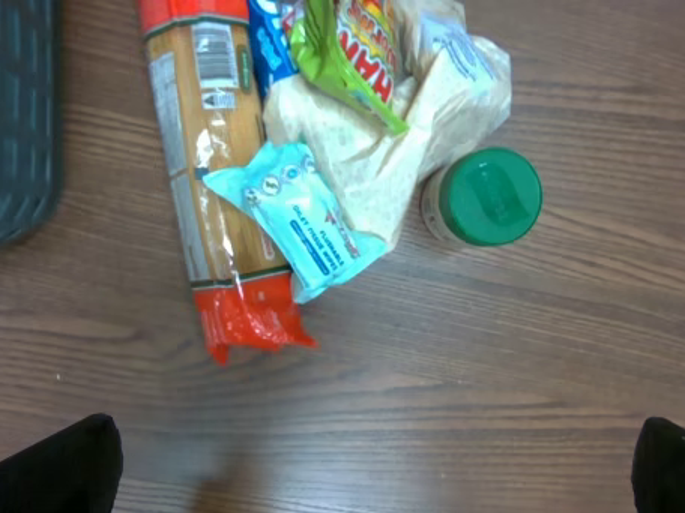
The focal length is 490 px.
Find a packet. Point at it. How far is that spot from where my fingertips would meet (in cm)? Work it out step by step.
Where the fingertips would meet: pixel (366, 443), depth ≈ 9.5 cm
Packet: pixel (344, 38), depth ≈ 30.2 cm
Forward = object depth - fingertip depth = 30.2 - 9.5 = 20.7 cm
Right of the fingertips ≈ -1.5 cm
Down from the fingertips ≈ -17.9 cm
Straight-line distance = sqrt(forward^2 + right^2 + down^2) = sqrt(20.7^2 + (-1.5)^2 + (-17.9)^2) = 27.4 cm
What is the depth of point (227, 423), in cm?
39.7
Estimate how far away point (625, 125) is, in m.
0.420
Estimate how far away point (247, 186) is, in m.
0.325
